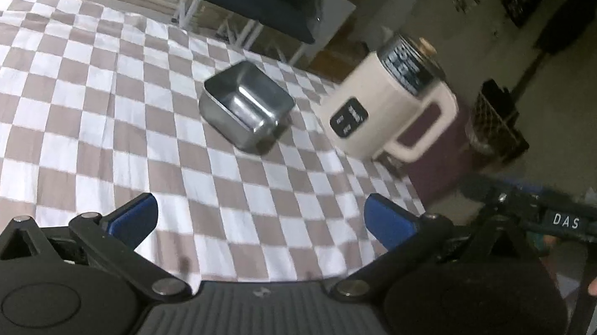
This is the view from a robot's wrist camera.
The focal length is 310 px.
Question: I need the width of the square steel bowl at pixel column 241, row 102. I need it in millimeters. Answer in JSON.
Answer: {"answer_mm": 108}

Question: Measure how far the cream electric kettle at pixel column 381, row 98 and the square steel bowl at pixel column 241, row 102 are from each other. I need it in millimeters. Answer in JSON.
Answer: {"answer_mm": 221}

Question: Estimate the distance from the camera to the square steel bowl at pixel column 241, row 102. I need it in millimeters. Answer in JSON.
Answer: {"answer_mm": 465}

